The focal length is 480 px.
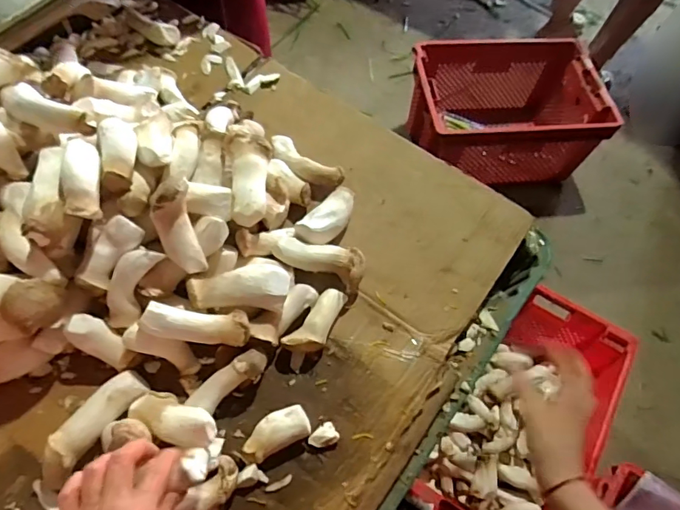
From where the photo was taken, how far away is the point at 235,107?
0.703 m

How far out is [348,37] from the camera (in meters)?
2.067

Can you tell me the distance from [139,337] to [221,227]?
147 millimetres

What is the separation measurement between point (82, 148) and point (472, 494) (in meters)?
1.073

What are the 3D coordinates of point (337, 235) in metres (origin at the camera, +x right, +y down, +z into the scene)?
(-0.004, -0.025, 0.627)

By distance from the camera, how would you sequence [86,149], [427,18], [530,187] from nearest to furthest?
[86,149]
[530,187]
[427,18]

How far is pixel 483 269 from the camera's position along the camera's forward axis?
622mm

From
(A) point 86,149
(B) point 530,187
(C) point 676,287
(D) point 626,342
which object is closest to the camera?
(A) point 86,149

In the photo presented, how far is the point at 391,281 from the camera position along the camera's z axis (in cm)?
62.2

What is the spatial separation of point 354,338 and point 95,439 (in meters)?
0.294

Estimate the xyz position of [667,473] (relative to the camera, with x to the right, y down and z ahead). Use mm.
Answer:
(923, 617, 1348)

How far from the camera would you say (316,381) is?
21.60 inches

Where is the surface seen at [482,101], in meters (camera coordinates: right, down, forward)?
(0.552, -0.591, 1.846)

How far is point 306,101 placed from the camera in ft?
2.431

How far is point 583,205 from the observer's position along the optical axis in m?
1.679

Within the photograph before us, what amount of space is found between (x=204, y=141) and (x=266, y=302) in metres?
0.218

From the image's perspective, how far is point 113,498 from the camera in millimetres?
383

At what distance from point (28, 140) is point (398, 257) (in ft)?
1.506

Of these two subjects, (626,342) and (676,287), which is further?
(676,287)

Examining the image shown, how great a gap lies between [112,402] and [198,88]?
487 mm

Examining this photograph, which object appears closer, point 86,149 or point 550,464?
point 550,464

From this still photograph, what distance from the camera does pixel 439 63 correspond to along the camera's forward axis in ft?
5.635

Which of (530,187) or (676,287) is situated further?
(530,187)
